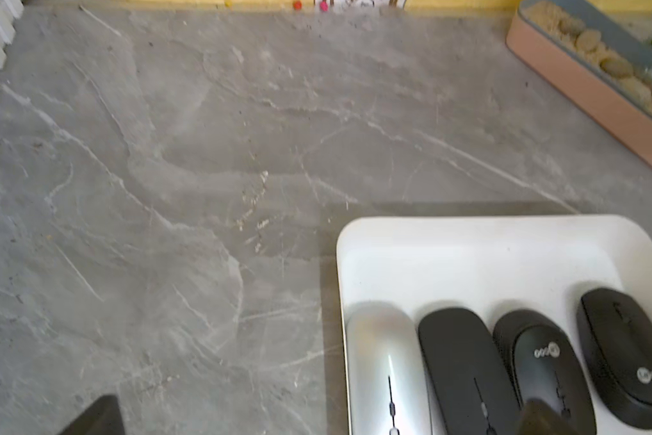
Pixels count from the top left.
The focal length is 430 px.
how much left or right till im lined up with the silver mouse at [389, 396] To be in line with the silver mouse at [389, 396], the fingertips should slide 54mm right.
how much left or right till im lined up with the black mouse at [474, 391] To be in line with the black mouse at [474, 391], the fingertips should slide 117mm right.
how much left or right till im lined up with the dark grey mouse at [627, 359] To be in line with the dark grey mouse at [627, 359], the fingertips should slide 237mm right.
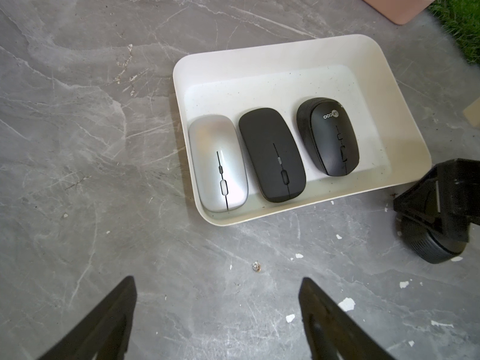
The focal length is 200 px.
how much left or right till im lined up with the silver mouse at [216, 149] To be in line with the silver mouse at [216, 149], the fingertips should slide 3mm right.
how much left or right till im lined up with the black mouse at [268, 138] To be in line with the black mouse at [268, 138], the fingertips should slide 64mm right.
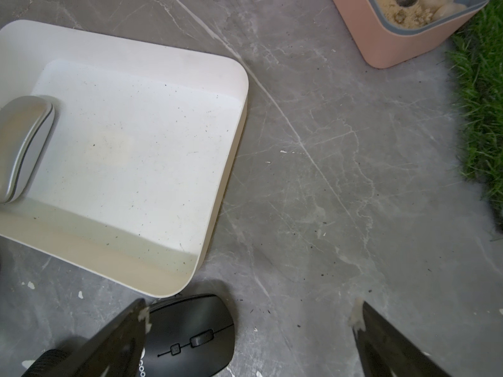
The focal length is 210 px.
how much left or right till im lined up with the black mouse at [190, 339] To be in line with the black mouse at [190, 339], the fingertips should slide 40mm left.
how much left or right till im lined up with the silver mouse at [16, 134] To be in line with the silver mouse at [16, 134], the fingertips should slide 233mm left.
